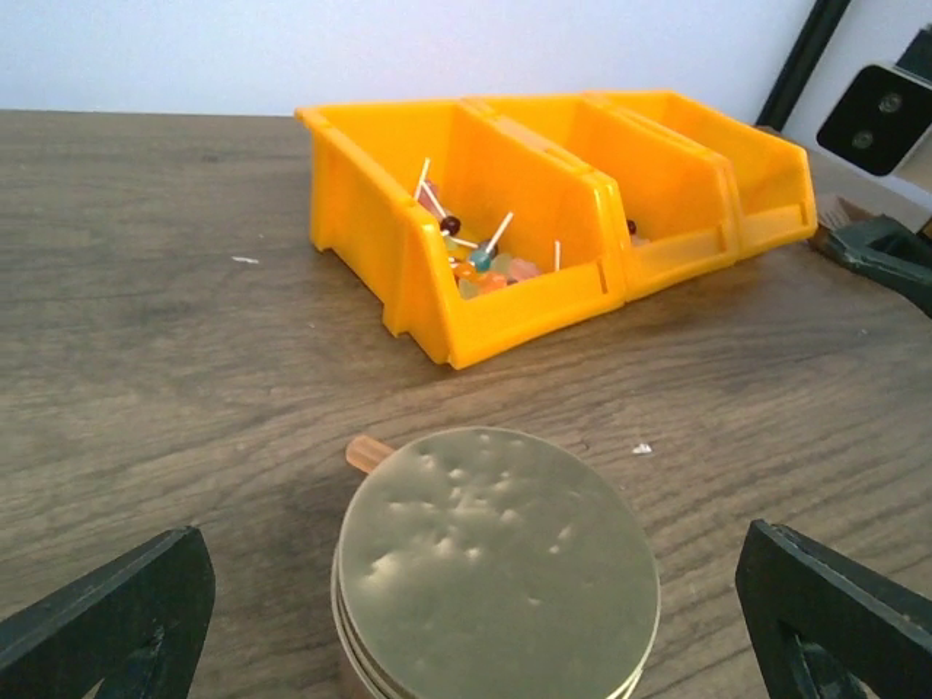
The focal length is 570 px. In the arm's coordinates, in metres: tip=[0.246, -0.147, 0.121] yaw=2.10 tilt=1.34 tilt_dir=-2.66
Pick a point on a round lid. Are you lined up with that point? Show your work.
Round lid: at (497, 568)
Going straight down, the gripper lands at: (441, 665)
Offset right in the image ≈ 0.013 m
Offset up in the image ≈ 0.024 m
Image right, in the arm's axes = (cos(yaw), sin(yaw)) = (cos(2.10), sin(2.10)) = (-0.505, 0.863)
Image up, in the arm's axes = (-sin(yaw), cos(yaw)) = (-0.863, -0.505)
Move = offset right · image right + offset up · image up = 0.013 · (-0.505, 0.863) + 0.024 · (-0.863, -0.505) = (-0.027, -0.001) m
New position = tip + move = (0.246, -0.147) + (-0.027, -0.001) = (0.219, -0.148) m
Length of the move = √((-0.027)² + (-0.001)²) = 0.027 m
Lined up (within 0.02 m)? 0.027 ≥ 0.02, so no
